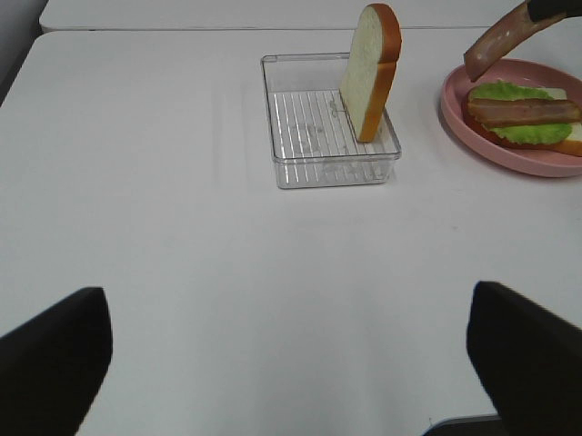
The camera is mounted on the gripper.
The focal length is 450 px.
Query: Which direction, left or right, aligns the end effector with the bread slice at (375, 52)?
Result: right
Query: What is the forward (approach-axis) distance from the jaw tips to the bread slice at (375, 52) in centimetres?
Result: roughly 39 cm
